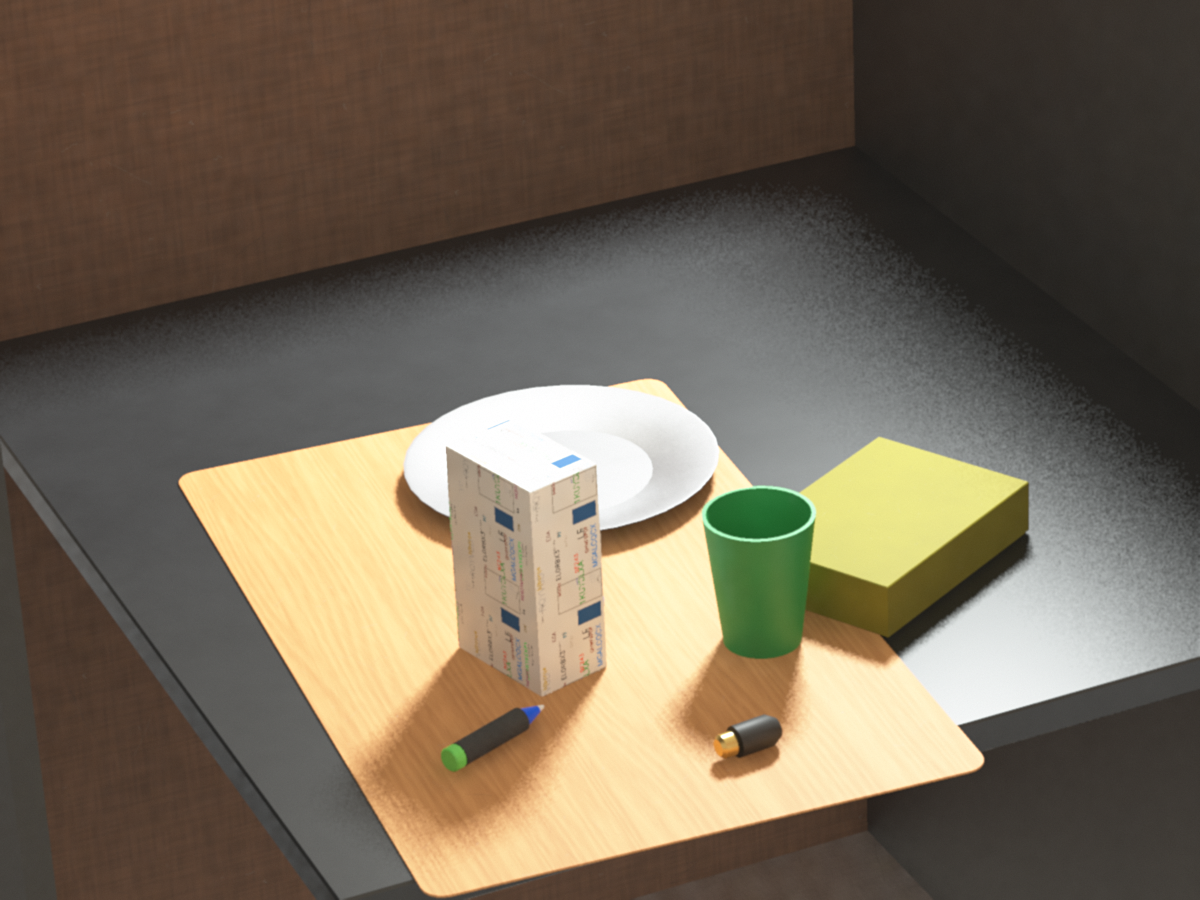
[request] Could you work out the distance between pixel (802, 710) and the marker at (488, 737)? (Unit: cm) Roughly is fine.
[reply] 23 cm.
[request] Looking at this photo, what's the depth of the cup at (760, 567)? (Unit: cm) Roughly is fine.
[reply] 310 cm.
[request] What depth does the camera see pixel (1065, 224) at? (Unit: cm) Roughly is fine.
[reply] 360 cm.
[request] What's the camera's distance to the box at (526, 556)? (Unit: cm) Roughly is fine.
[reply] 306 cm.
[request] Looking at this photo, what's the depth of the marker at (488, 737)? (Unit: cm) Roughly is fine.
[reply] 304 cm.
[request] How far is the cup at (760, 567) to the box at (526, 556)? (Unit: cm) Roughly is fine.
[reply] 17 cm.
